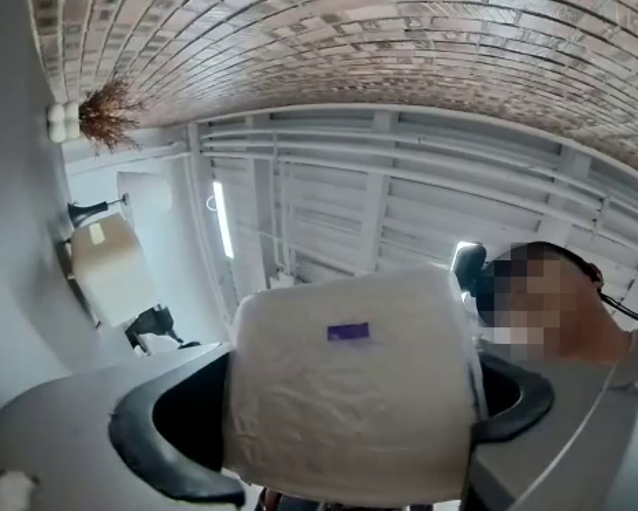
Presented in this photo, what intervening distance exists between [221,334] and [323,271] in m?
3.912

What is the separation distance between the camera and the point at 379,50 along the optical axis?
40.9 cm

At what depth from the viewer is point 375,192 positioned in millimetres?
1810

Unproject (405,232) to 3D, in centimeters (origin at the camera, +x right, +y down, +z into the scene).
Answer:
(91.7, -23.8, 205.6)

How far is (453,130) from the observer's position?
139.3cm

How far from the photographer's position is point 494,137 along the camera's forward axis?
122.7cm

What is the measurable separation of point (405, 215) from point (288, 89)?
1.576 m

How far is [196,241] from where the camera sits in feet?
13.033

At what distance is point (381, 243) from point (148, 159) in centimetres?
382.7

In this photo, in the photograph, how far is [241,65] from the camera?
0.570 meters

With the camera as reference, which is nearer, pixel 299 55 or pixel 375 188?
pixel 299 55

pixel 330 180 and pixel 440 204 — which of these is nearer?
pixel 440 204

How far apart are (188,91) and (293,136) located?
1.308 meters

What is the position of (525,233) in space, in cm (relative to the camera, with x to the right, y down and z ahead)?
(186.2, -15.6, 136.5)

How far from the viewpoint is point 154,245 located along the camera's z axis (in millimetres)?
3309

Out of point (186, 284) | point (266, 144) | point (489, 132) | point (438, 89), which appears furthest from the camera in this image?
point (186, 284)

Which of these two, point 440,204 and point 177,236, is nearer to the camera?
point 440,204

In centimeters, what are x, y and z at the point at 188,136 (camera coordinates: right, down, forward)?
(-216.8, -188.4, 275.8)

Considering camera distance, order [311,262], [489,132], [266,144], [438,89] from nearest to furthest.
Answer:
[438,89] → [489,132] → [266,144] → [311,262]

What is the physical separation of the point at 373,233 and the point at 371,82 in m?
1.448

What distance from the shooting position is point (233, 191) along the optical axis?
11.120ft

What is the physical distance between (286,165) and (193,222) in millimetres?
2517

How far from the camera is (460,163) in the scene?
113.9 cm
